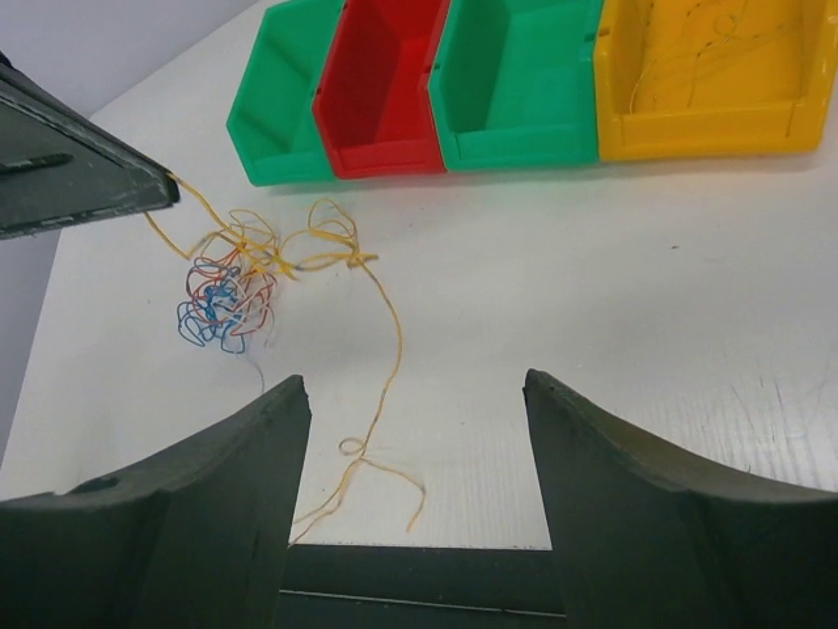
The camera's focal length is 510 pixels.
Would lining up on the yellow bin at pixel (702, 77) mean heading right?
Yes
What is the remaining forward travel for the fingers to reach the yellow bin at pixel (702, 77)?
Roughly 26.7 cm
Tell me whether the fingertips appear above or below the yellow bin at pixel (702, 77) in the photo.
Below
